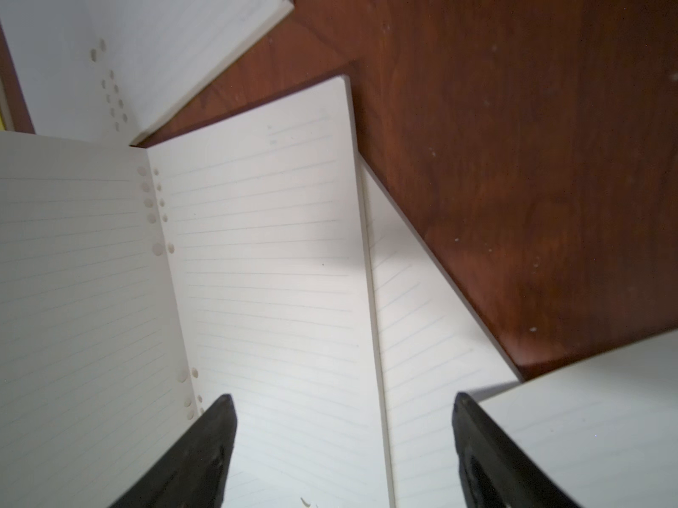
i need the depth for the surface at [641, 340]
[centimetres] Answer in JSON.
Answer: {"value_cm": 8.9}
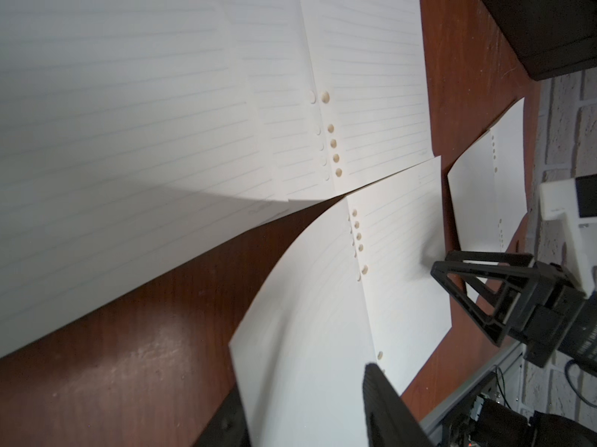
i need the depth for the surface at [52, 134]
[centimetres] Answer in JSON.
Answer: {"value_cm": 10.0}
